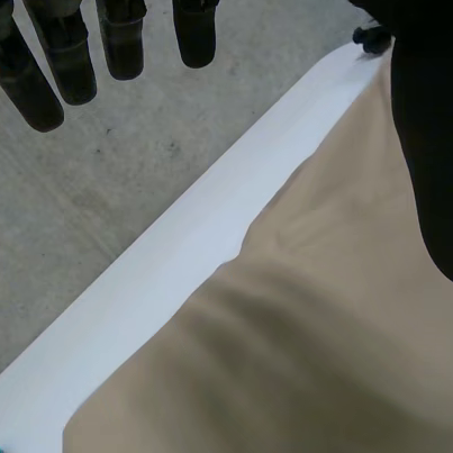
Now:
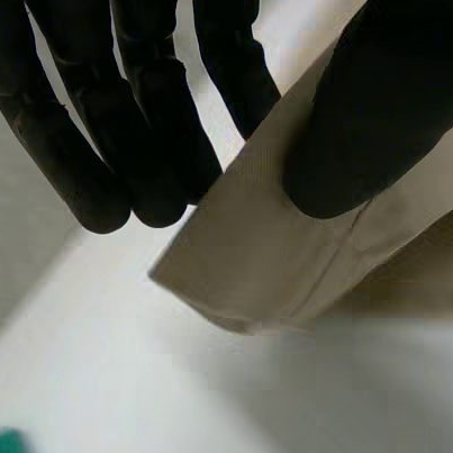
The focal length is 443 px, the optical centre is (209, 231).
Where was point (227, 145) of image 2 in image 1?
[201, 241]
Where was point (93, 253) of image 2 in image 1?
[87, 318]
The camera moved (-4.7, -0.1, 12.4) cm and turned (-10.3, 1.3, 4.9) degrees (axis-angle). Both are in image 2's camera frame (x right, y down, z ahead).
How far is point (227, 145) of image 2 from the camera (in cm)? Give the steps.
Match in image 1: (201, 241)
Lens distortion: small
Without the rotation = (201, 241) rotated by (10.3, -1.3, -4.9) degrees = (188, 162)
Disparity in x = 188 - 227 = -39 px
Pixels from centre = 188 - 209 = -21 px
Depth = (focal length * move right - pixels from centre * move ahead) / disparity = (443 * (-4.7) - (-21) * 12.4) / (-39) = (-2082.1 - (-260.4)) / (-39) = -1821.7 / (-39) = 46.7 cm
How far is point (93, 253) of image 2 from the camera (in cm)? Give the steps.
Match in image 1: (87, 318)
Lens distortion: small
Without the rotation = (87, 318) rotated by (10.3, -1.3, -4.9) degrees = (83, 248)
Disparity in x = 83 - 93 = -10 px
Pixels from centre = 83 - 209 = -126 px
Depth = (focal length * move right - pixels from centre * move ahead) / disparity = (443 * (-4.7) - (-126) * 12.4) / (-10) = (-2082.1 - (-1562.4)) / (-10) = -519.7 / (-10) = 52.0 cm
